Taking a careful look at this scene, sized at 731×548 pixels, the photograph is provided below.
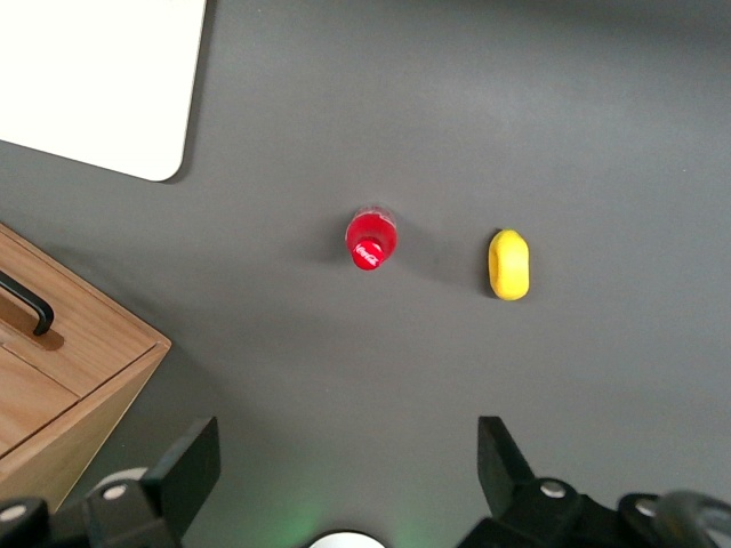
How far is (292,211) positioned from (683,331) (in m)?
0.526

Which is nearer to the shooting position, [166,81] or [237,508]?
[166,81]

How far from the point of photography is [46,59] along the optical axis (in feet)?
1.656

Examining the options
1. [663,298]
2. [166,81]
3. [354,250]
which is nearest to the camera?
[354,250]

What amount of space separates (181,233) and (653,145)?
0.582 metres

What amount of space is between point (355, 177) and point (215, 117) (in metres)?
0.180

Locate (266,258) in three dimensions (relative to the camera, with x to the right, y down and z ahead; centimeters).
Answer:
(-13.2, -2.0, 55.7)

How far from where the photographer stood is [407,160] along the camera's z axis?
0.524 metres

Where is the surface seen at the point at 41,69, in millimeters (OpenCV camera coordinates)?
(-383, -239, 507)

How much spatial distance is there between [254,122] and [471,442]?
1.666ft

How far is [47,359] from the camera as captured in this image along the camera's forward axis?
0.434 metres

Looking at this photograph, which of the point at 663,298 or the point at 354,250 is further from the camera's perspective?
the point at 663,298

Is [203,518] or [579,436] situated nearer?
[579,436]

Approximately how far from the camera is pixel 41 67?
0.507 metres

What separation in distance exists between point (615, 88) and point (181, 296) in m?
0.585

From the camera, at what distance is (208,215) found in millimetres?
546

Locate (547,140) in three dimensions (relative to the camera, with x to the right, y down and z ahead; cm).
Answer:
(20.8, -15.7, 51.5)

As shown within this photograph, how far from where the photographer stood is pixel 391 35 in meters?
0.492

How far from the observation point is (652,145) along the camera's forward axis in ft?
1.684

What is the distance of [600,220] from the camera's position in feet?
1.758

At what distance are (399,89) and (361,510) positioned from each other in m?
0.581

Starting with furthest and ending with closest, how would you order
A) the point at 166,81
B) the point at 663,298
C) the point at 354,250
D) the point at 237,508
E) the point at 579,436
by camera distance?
the point at 237,508
the point at 579,436
the point at 663,298
the point at 166,81
the point at 354,250

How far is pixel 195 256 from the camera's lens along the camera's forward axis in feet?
1.835
